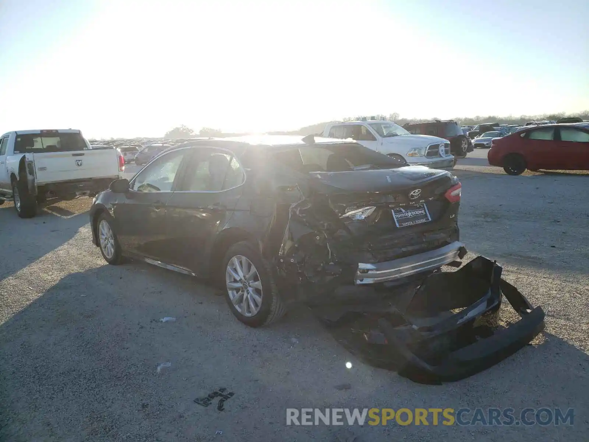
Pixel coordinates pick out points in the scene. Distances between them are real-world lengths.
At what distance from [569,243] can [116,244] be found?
21.0ft

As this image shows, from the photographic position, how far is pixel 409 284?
12.5ft

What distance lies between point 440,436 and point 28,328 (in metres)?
3.99

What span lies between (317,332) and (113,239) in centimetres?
362

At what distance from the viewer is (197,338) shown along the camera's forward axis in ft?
14.3

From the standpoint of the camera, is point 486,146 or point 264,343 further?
point 486,146

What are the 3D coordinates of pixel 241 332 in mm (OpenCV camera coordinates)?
(-491, 1032, 4422)

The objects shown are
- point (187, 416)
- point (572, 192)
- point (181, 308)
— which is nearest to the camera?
point (187, 416)

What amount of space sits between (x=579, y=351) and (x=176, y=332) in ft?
11.2

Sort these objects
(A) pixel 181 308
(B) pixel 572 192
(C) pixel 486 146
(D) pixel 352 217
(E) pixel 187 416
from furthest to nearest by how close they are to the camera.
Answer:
(C) pixel 486 146 → (B) pixel 572 192 → (A) pixel 181 308 → (D) pixel 352 217 → (E) pixel 187 416

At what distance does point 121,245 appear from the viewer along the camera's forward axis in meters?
6.46

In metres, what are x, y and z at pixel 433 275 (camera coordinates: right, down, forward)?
(1.14, 0.44, 3.91)

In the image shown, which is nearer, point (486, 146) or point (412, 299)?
point (412, 299)

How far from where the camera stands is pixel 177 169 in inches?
214

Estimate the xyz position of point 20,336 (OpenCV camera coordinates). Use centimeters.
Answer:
(-261, 110, 456)

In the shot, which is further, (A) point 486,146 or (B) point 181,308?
(A) point 486,146

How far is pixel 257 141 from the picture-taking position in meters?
4.87

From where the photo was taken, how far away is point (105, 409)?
10.8ft

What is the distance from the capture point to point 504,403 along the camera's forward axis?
3141mm

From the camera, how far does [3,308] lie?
210 inches

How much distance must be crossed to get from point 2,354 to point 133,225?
2225 mm

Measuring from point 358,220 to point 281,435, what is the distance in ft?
5.42

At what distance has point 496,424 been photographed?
9.71ft
